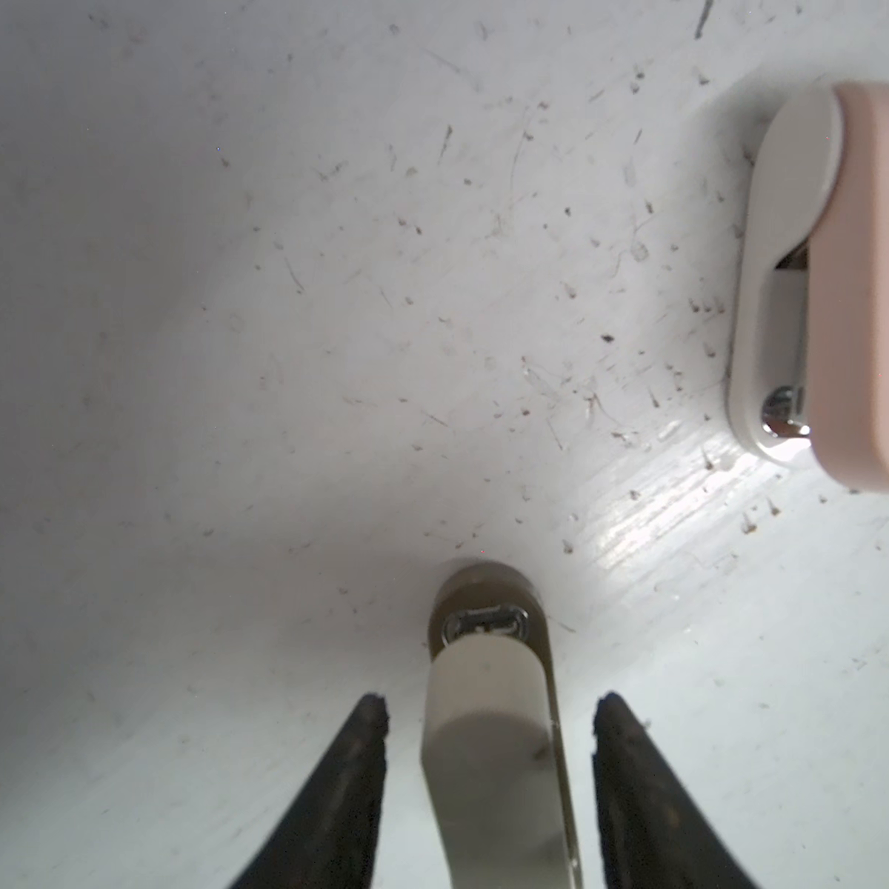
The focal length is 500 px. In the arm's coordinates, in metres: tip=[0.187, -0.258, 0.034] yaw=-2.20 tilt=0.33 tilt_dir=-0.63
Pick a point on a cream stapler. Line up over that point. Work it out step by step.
Cream stapler: pixel (487, 739)
Where the gripper would land: (483, 722)
Offset right in the picture ≈ 0.001 m
Offset up in the picture ≈ 0.008 m (measured in the arm's xy plane; from this camera angle, the point appears below the landing spot)
Picture right, in the arm's axes = (cos(yaw), sin(yaw)) = (cos(-2.20), sin(-2.20)) = (-0.589, -0.808)
Picture up, in the arm's axes = (-sin(yaw), cos(yaw)) = (0.808, -0.589)
Move = offset right × picture right + offset up × picture up = 0.001 × (-0.589, -0.808) + 0.008 × (0.808, -0.589) = (0.006, -0.006) m
Target = tip + move = (0.187, -0.258) + (0.006, -0.006) = (0.193, -0.264) m
Distance to move = √(0.006² + (-0.006)²) = 0.008 m
Lined up to begin with (within 0.02 m)? 0.008 < 0.02, so yes
